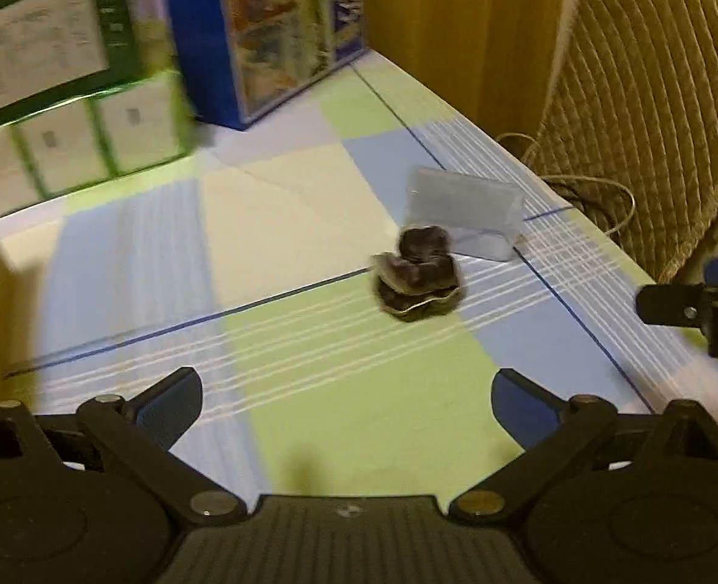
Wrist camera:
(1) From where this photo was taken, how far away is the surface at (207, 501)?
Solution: Approx. 2.4 in.
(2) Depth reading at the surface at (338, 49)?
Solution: Approx. 21.9 in.
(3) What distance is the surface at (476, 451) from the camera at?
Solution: Approx. 9.3 in.
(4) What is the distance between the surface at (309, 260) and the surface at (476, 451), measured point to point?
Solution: Approx. 7.2 in.
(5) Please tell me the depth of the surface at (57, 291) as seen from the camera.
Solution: Approx. 12.4 in.
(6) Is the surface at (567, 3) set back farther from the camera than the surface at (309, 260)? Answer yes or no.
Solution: Yes.
